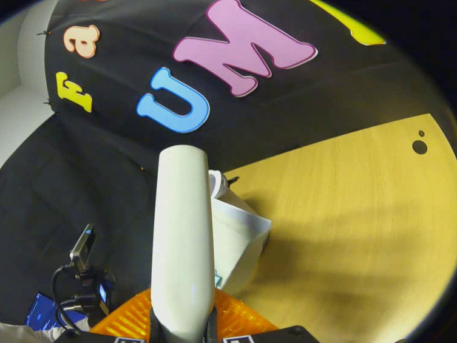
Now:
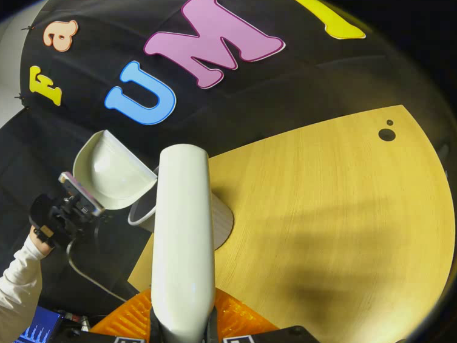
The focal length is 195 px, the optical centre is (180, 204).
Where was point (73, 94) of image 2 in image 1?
[103, 101]
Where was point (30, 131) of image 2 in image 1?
[61, 137]
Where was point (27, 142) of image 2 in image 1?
[58, 148]
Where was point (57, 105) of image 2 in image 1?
[88, 112]
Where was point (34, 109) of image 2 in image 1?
[64, 115]
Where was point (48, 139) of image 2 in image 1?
[81, 145]
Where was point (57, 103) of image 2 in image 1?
[88, 110]
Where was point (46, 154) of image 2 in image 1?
[79, 160]
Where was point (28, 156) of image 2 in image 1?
[61, 162]
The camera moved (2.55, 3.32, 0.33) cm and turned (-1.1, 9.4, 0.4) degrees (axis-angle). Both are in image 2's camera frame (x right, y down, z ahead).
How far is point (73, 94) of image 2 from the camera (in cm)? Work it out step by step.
In image 1: (103, 101)
Lens distortion: too large to triangulate
Depth by eye ≈ 108.9 cm
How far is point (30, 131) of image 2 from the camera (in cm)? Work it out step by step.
In image 1: (61, 137)
Lens distortion: too large to triangulate
Depth by eye ≈ 143.5 cm
